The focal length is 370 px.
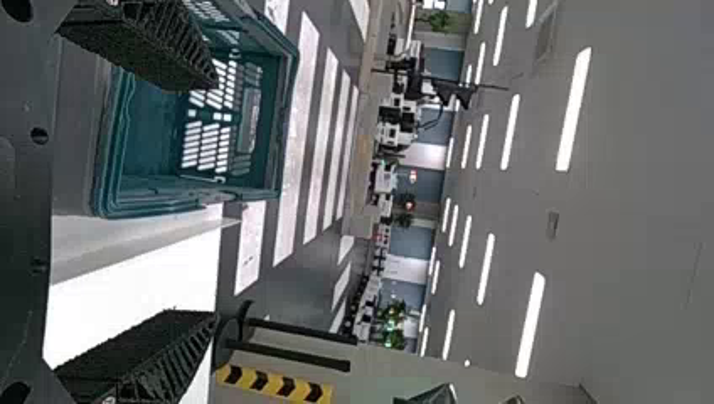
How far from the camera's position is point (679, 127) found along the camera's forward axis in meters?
2.287

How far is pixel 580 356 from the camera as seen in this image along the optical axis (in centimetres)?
299.0

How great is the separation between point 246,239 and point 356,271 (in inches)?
321.55

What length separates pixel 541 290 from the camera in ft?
12.921

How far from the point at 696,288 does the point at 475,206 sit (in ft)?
20.523

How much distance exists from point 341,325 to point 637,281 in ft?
23.688

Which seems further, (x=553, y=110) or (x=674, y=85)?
(x=553, y=110)

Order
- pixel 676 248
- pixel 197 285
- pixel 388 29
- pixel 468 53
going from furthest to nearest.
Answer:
pixel 468 53
pixel 388 29
pixel 676 248
pixel 197 285

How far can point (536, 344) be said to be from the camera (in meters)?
3.861

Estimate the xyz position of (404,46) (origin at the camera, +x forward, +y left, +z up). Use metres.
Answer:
(8.093, -1.061, 3.431)

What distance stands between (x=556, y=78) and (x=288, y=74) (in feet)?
16.235

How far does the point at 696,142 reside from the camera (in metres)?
2.131

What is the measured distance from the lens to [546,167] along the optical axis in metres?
4.371

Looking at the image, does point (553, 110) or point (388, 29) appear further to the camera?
point (388, 29)

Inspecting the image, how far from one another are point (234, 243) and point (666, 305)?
269.7cm

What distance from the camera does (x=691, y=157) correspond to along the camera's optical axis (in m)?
2.150

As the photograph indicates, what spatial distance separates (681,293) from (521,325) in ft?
8.287

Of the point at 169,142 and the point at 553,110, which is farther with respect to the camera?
the point at 553,110

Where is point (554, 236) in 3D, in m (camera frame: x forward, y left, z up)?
(3.852, -2.095, -0.385)

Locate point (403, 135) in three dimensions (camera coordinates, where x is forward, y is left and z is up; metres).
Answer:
(9.798, -1.234, 1.740)

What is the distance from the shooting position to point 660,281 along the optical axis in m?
2.223

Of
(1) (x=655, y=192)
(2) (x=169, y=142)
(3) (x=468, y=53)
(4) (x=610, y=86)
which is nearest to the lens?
(2) (x=169, y=142)

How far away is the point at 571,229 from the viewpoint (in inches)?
137.28
